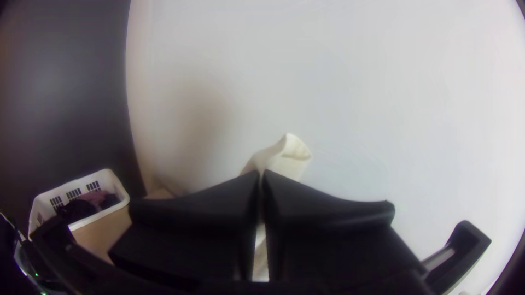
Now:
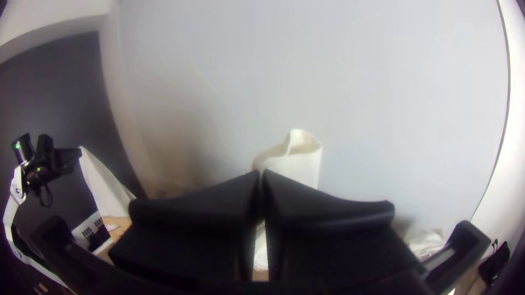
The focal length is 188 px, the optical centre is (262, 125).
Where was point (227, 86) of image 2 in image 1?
[295, 53]
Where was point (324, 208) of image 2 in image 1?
on the gripper
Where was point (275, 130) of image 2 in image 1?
[357, 143]
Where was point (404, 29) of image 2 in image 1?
out of view
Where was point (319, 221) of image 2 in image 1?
on the gripper
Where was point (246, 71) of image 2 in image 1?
[335, 36]
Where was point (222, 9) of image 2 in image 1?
out of view
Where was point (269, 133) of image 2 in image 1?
[346, 146]
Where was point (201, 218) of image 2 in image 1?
on the gripper
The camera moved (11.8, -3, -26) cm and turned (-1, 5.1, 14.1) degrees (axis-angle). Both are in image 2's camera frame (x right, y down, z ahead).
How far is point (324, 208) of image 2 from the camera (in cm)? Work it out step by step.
Match in image 1: it moves with the camera, so can't triangulate
Estimated depth ~ 4.4 cm
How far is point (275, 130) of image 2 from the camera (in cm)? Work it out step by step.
Match in image 1: (357, 143)
Lens distortion: too large to triangulate
Estimated depth ~ 61.1 cm
